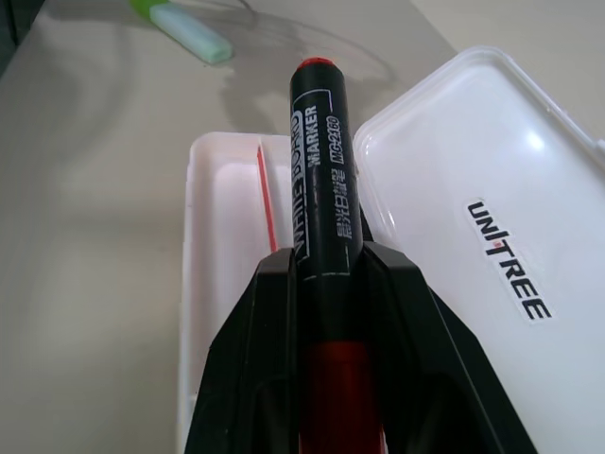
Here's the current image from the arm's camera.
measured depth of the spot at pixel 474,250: 6.9in
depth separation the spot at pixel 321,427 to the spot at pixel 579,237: 3.0in
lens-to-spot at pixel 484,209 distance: 7.0in
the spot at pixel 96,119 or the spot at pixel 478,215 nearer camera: the spot at pixel 478,215
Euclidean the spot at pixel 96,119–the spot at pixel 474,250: 9.4in
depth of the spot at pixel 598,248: 5.6in
